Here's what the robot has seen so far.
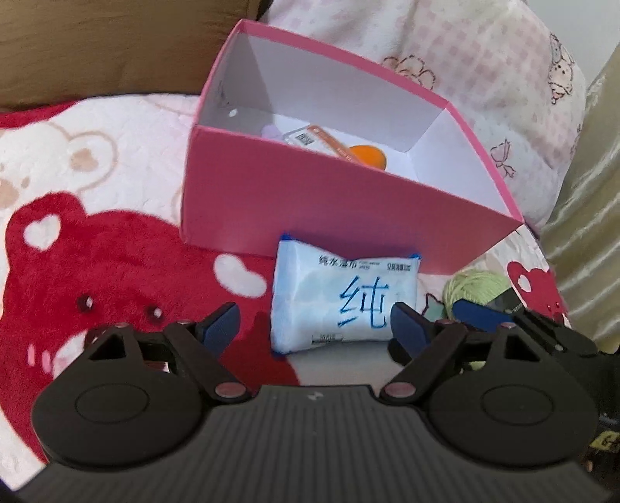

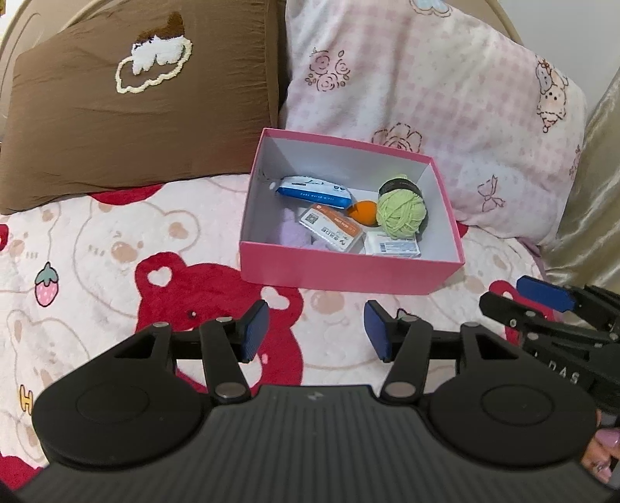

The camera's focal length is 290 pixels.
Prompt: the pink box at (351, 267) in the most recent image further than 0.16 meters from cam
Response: yes

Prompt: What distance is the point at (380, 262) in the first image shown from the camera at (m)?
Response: 0.209 meters

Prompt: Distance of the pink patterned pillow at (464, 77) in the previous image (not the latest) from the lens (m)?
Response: 0.323 meters

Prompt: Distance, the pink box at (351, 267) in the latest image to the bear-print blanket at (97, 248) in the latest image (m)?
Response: 0.390 meters

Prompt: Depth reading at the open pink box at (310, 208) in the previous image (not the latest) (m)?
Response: 0.177 meters

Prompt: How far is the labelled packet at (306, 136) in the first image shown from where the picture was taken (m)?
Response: 0.273 meters

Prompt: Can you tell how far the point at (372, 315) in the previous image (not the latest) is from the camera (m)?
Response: 0.204 meters

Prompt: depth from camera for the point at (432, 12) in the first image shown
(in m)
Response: 0.262 meters

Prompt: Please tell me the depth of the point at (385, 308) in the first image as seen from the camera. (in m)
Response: 0.210 meters

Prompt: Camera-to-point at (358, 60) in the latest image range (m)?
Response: 0.365 meters

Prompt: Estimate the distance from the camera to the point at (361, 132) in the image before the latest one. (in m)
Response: 0.370 meters

